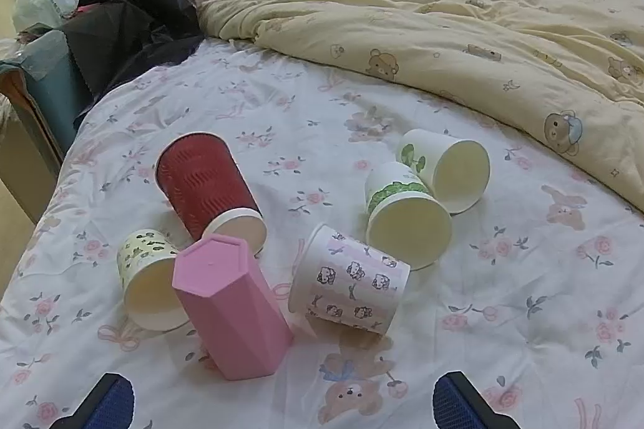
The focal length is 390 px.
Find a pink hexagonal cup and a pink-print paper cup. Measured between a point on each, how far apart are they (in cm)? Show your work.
Pink hexagonal cup: at (223, 292), depth ≈ 21.6 cm
Pink-print paper cup: at (345, 280), depth ≈ 24.8 cm
Difference in the image plane ≈ 7.4 cm
Depth difference = 24.8 − 21.6 = 3.2 cm
Distance = √(difference in the image plane² + depth difference²) = √(7.4² + 3.2²) = 8.1 cm
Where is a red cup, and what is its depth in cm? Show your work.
Location: (199, 179)
Edges: (178, 215), (245, 181)
Size in the image = √((245 − 178)² + (215 − 181)²) = 75 px
Real size ≈ 6.9 cm
Distance from the camera = focal length × real size / size in the image = 390 × 6.9 / 75 = 35.9 cm
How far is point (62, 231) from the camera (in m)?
0.419
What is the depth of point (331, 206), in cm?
37.9
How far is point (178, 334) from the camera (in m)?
0.310
